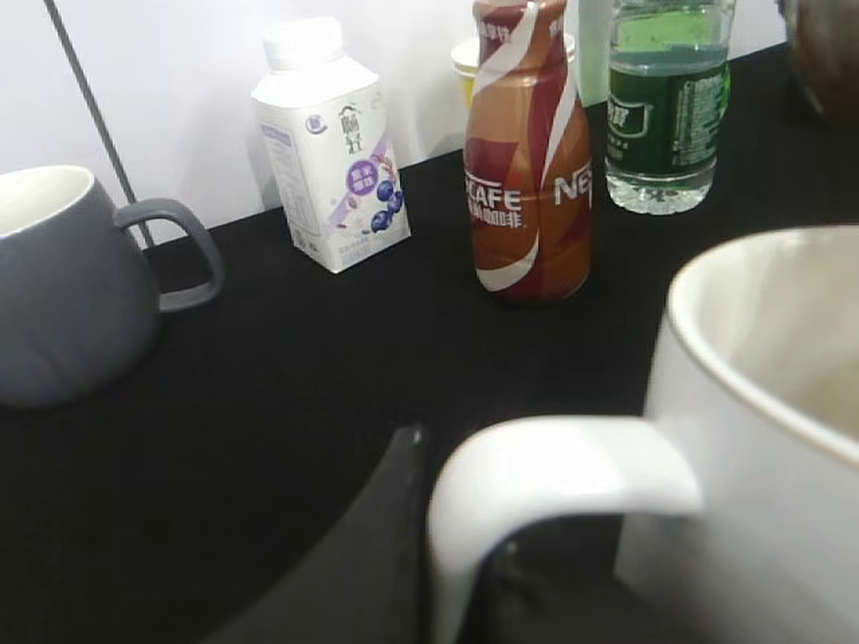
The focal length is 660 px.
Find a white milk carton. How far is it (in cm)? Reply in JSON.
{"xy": [337, 149], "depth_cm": 33.7}
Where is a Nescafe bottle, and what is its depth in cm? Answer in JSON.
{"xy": [526, 161], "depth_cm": 27.6}
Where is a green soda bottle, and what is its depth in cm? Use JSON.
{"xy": [667, 109], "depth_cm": 34.1}
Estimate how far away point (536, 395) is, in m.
0.26
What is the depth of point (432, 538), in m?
0.08
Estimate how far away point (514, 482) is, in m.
0.07
